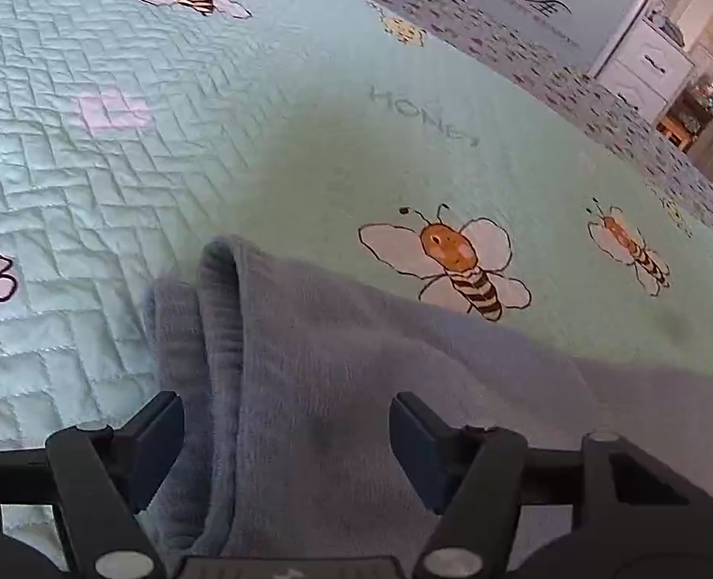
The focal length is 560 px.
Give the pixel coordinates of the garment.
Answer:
[335,358]

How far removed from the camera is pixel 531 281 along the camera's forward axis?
0.405 metres

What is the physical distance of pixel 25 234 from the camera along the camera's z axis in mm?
204

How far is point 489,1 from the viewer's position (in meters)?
2.155

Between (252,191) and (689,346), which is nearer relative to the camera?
(252,191)

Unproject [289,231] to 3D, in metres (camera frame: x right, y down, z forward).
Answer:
(-0.036, -0.032, 0.304)

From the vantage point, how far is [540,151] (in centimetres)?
66.0

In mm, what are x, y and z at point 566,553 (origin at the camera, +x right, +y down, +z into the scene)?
(29, 36, 66)

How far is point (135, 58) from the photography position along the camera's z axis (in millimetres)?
346

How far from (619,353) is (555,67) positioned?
3.721 feet

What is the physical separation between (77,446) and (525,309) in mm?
336

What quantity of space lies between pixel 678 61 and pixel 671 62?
37 mm

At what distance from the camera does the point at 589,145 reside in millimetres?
852

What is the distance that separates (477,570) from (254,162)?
0.300m

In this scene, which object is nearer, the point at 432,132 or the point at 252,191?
the point at 252,191

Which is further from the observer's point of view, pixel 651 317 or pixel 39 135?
pixel 651 317

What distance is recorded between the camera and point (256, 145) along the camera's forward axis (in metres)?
0.346

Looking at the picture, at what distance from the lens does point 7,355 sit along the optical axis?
0.167m
